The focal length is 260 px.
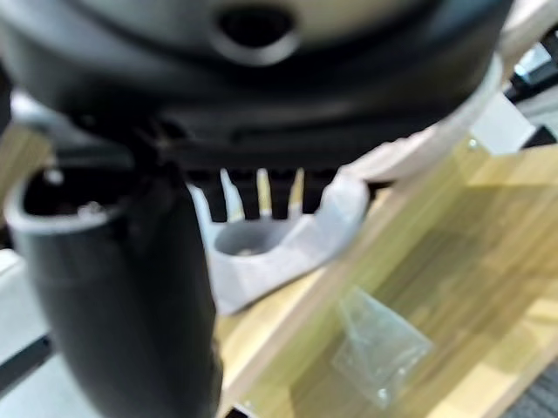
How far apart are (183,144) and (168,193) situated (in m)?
0.013

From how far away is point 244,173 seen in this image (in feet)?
0.316

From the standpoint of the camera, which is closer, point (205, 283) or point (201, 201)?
point (205, 283)

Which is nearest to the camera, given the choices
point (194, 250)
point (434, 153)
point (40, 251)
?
point (40, 251)

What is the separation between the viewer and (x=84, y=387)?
0.236 ft

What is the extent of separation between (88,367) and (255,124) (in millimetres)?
74

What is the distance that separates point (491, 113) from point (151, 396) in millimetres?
267

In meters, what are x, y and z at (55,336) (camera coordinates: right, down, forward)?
(-0.055, 0.029, 0.065)

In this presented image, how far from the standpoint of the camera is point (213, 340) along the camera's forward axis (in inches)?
3.68

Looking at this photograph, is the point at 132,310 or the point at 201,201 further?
the point at 201,201

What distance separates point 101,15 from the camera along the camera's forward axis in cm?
3.8

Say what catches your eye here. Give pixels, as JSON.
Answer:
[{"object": "crumpled clear plastic wrapper", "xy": [377, 347]}]

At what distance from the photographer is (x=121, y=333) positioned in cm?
6.5

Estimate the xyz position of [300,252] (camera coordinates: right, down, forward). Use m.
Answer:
(0.018, 0.026, 0.195)

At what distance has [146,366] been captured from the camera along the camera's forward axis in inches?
2.78

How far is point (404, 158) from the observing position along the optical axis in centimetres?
14.1

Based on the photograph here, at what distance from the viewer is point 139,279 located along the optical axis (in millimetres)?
62

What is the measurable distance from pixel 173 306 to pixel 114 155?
41mm
